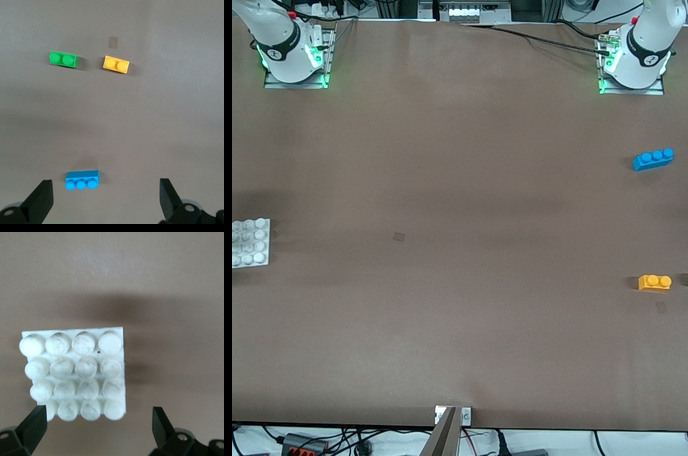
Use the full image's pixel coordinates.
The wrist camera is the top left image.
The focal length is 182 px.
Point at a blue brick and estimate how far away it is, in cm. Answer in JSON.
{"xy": [82, 180], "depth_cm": 52.3}
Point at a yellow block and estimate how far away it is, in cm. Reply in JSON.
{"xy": [116, 63], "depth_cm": 45.6}
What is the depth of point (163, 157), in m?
0.556
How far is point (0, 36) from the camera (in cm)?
46.7
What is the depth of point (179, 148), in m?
0.551
